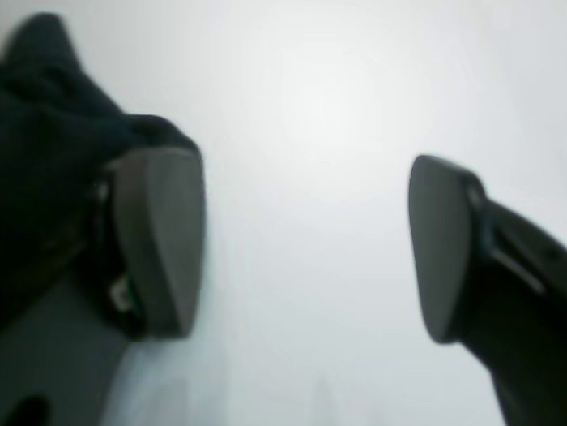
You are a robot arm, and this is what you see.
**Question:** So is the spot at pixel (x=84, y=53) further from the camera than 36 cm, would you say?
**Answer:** nope

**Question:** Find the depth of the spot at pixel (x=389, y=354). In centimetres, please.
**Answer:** The camera is 18.2 cm from the spot at pixel (x=389, y=354).

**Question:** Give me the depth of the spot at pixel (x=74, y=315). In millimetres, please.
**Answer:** It's 76 mm away.

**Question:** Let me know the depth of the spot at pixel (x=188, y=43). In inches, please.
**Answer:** Depth: 9.3 in.

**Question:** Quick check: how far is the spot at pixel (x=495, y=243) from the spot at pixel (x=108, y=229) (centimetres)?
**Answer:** That's roughly 6.8 cm.

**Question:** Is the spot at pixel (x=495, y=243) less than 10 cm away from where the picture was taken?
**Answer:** yep

